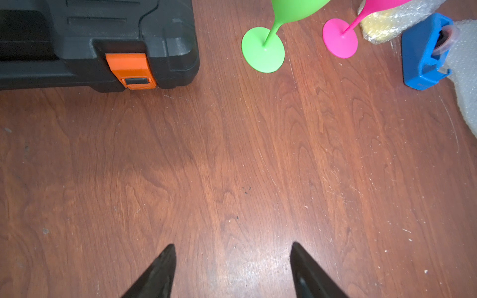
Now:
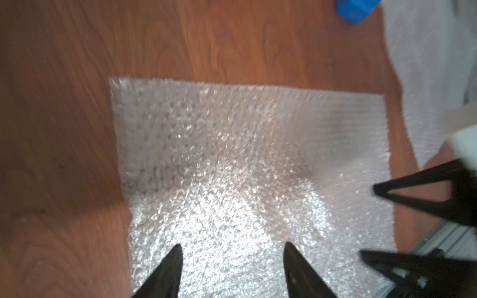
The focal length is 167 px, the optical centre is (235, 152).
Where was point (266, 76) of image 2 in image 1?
[355, 135]
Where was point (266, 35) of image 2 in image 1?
[353, 107]
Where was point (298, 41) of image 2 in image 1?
[376, 108]
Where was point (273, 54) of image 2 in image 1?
[359, 120]
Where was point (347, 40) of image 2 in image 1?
[415, 103]
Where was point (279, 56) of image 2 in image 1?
[363, 120]
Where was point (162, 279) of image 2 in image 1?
on the gripper
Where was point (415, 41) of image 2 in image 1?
out of view
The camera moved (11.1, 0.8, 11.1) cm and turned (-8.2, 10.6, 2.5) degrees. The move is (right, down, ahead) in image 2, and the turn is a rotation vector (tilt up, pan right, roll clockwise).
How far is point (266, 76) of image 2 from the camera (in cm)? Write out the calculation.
Same point in image 1: (355, 135)
Lens distortion: small, but non-square pixels can throw off triangulation
Estimated depth: about 20.6 cm
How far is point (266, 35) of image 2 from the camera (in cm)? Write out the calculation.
Same point in image 1: (353, 107)
Lens distortion: small, but non-square pixels can throw off triangulation
Estimated depth: about 20.7 cm
